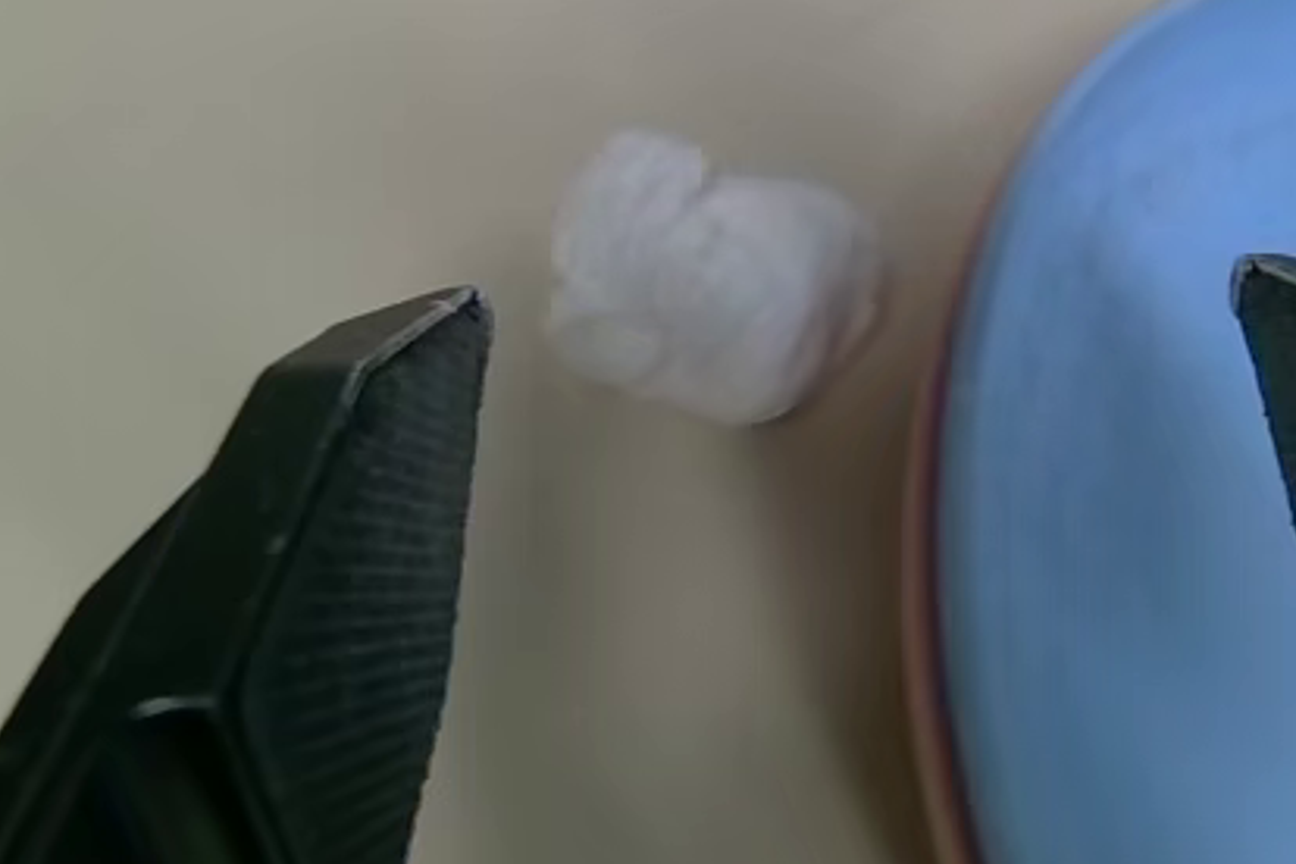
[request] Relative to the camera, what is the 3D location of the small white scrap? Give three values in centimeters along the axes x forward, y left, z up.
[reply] (14.0, 0.3, -0.5)
